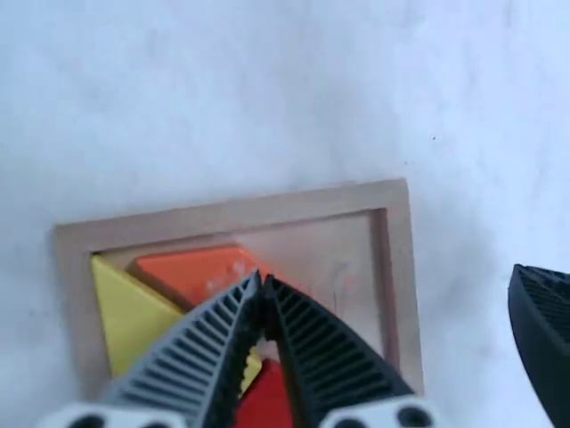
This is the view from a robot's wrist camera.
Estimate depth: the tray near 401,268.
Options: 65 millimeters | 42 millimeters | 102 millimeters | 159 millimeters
159 millimeters
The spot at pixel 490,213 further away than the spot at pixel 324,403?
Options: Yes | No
Yes
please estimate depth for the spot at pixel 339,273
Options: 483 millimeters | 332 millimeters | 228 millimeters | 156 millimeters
156 millimeters
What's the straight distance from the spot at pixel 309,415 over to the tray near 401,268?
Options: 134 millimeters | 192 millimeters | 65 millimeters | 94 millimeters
94 millimeters
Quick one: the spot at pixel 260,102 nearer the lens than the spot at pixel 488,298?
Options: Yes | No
Yes
